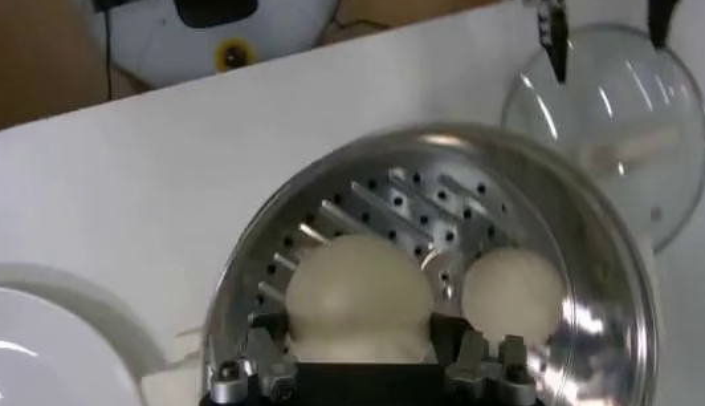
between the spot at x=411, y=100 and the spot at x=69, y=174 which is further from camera The spot at x=411, y=100 is further away.
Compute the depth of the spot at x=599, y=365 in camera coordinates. 0.326 meters or so.
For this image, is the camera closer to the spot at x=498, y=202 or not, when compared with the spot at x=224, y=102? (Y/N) Y
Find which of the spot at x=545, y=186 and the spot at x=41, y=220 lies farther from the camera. The spot at x=41, y=220 is farther.
